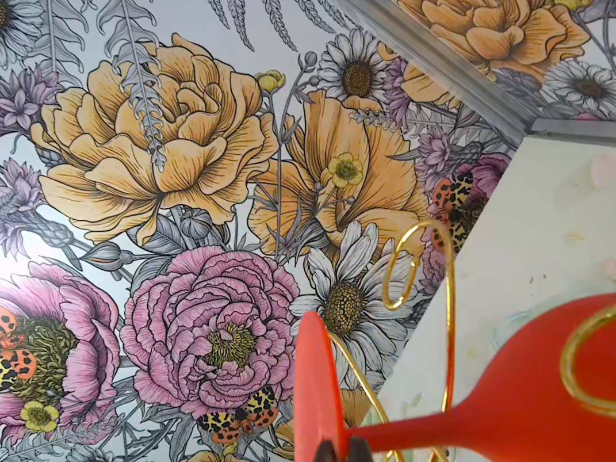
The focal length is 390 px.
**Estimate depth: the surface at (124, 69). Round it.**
24 inches

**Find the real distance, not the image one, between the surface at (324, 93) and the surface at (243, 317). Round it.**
16 inches

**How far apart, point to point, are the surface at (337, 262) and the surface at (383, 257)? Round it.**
4 inches

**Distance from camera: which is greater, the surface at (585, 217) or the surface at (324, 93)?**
The surface at (324, 93)

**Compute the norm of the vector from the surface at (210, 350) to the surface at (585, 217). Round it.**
25 inches

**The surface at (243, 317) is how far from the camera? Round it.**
29 inches

